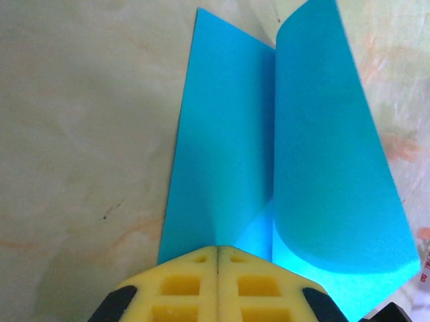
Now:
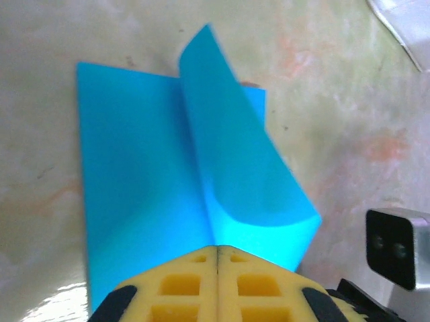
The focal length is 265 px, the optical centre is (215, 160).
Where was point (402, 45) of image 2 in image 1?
out of view
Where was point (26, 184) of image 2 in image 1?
[88, 228]
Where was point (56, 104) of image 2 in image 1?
[133, 117]
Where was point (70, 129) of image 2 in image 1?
[146, 152]
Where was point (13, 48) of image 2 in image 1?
[87, 34]
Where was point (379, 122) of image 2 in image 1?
[420, 132]
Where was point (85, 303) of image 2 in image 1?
out of view
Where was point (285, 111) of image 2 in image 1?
hidden
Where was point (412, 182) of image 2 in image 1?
[428, 191]
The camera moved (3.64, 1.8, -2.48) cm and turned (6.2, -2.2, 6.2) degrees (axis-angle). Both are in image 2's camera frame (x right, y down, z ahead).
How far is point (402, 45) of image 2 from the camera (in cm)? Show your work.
Same point in image 1: out of view, so can't triangulate
Depth ≈ 30.5 cm
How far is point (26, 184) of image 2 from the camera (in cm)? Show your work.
Same point in image 1: (88, 228)
Lens distortion: small
Corrected for the turn = (88, 228) rotated by (-6.2, 2.2, -6.2) degrees = (106, 271)
Shift in y = 271 - 184 = 87 px
Pixels from centre = 271 - 160 = 111 px
Depth = (focal length * move down - pixels from centre * move ahead) / shift = (265 * 1.8 - 111 * (-2.48)) / 87 = (477 - (-275.28)) / 87 = 752.28 / 87 = 8.6 cm
